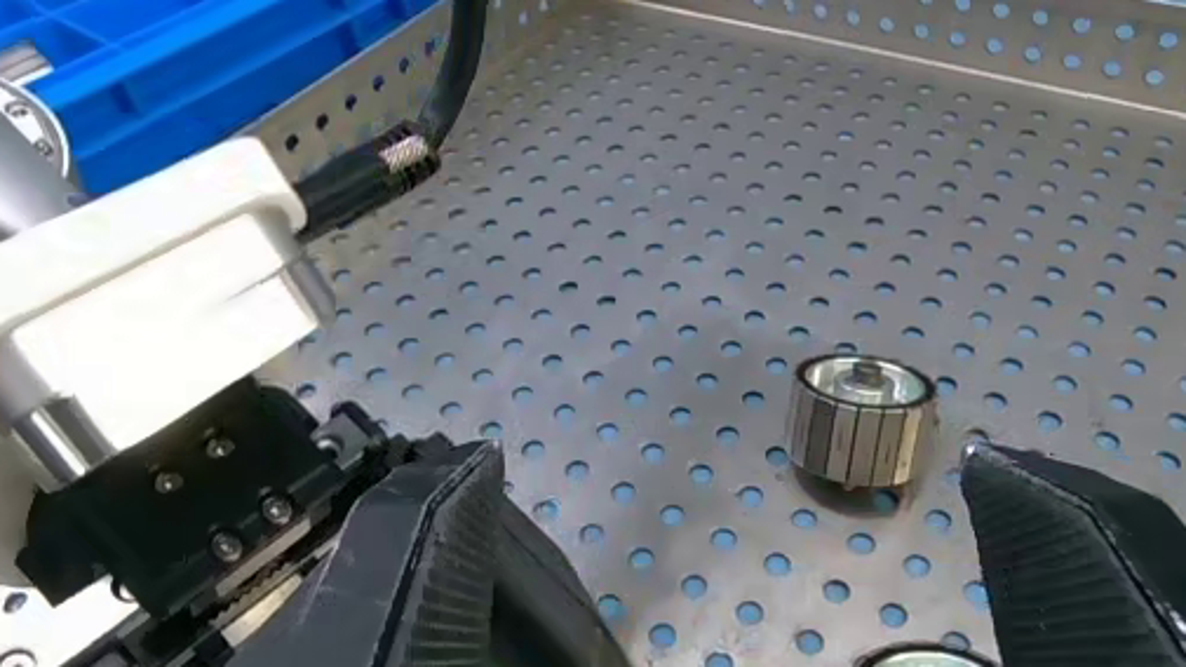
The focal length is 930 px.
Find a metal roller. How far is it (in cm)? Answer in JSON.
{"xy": [858, 409], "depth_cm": 22.1}
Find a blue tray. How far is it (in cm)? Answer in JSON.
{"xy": [184, 52], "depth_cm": 32.1}
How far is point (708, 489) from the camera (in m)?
0.245
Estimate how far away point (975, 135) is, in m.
0.337
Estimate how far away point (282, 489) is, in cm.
15.3
